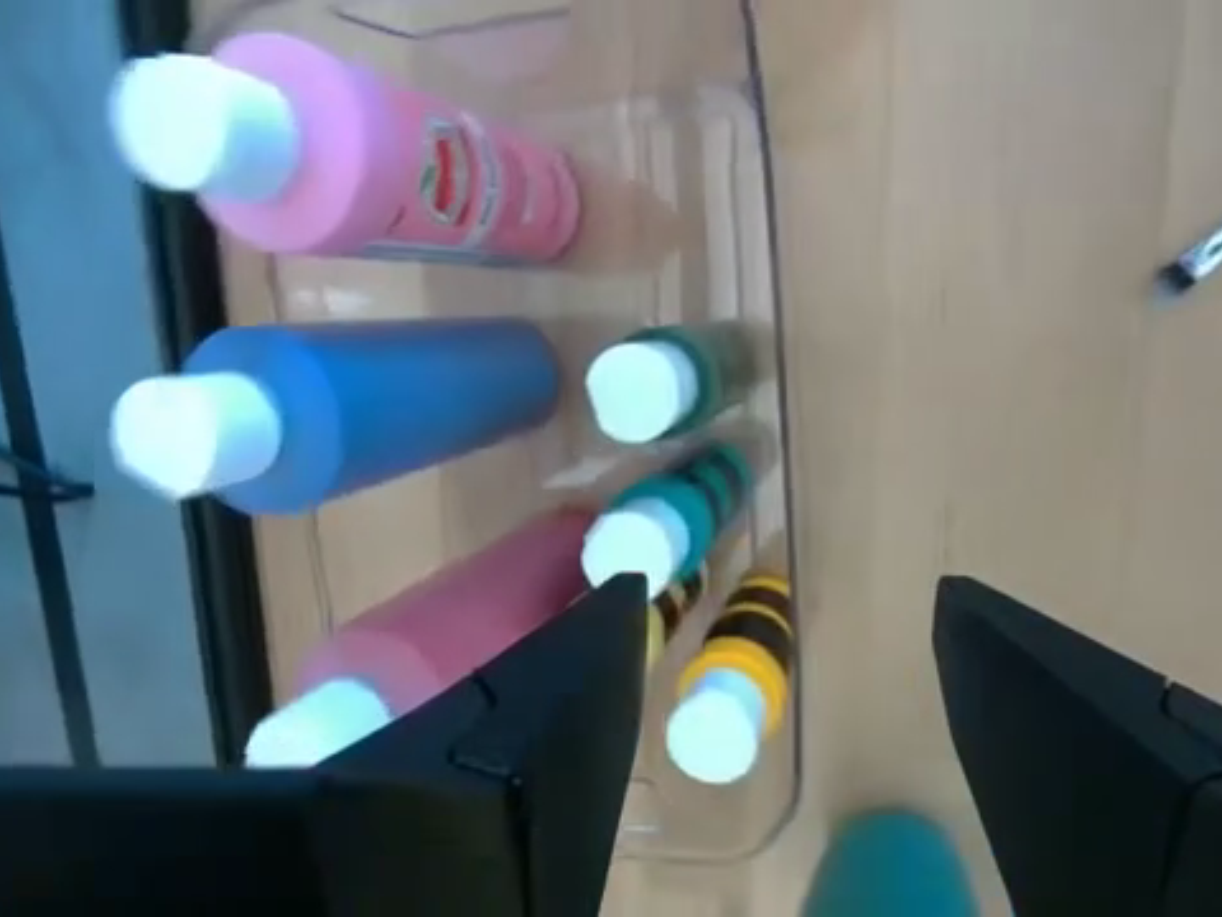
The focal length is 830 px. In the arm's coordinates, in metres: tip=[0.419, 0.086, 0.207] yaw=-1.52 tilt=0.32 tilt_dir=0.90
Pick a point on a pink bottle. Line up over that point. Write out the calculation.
Pink bottle: at (378, 164)
Going straight down, the gripper lands at: (875, 441)
Offset right in the picture ≈ -0.112 m
Offset up in the picture ≈ 0.079 m
Picture right, in the arm's axes = (cos(yaw), sin(yaw)) = (cos(-1.52), sin(-1.52)) = (0.051, -0.999)
Picture up, in the arm's axes = (-sin(yaw), cos(yaw)) = (0.999, 0.051)
Move = offset right · picture right + offset up · picture up = -0.112 · (0.051, -0.999) + 0.079 · (0.999, 0.051) = (0.073, 0.116) m
New position = tip + move = (0.419, 0.086) + (0.073, 0.116) = (0.492, 0.202) m
Length of the move = √(0.073² + 0.116²) = 0.137 m
Lined up before moving (within 0.02 m)? 0.137 ≥ 0.02, so no
